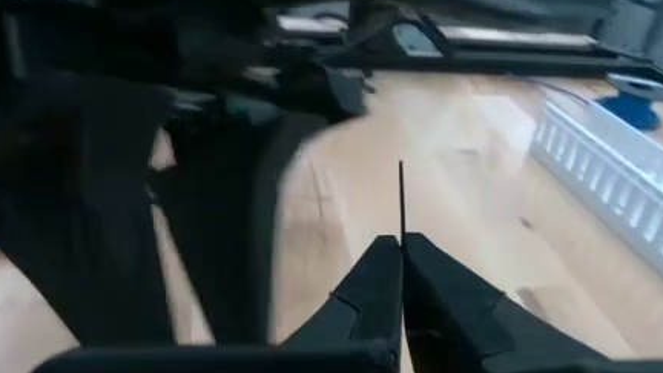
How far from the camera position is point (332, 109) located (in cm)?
17.6

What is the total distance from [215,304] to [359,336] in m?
0.096

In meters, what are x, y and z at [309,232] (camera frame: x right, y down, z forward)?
(-0.013, 0.028, 0.312)

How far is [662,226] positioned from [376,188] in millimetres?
186

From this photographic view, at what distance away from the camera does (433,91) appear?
20.28 inches

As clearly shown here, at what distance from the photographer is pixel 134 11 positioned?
4.51 inches

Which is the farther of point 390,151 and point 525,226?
point 390,151

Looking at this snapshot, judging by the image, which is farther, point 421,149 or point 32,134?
point 421,149

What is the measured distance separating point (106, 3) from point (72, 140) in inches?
1.31

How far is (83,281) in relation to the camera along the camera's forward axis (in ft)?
0.374

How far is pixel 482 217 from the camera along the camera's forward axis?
34.2 centimetres

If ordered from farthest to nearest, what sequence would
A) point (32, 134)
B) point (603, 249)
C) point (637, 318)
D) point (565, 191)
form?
point (565, 191) → point (603, 249) → point (637, 318) → point (32, 134)

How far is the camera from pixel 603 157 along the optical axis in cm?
34.5

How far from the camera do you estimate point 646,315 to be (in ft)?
0.910

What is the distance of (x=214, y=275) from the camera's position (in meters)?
0.152

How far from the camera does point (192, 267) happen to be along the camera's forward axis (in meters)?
0.156

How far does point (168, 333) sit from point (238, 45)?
7.7 centimetres

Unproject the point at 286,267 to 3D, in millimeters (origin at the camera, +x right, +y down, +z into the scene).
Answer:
(-25, 46, 285)

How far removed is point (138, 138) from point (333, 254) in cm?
20.3

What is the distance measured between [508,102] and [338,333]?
1.634 ft

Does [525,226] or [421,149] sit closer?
[525,226]

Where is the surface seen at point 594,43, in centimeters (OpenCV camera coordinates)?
(37.5, -20.3, 68.0)

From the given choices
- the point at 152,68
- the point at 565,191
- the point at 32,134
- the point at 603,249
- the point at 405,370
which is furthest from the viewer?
the point at 565,191
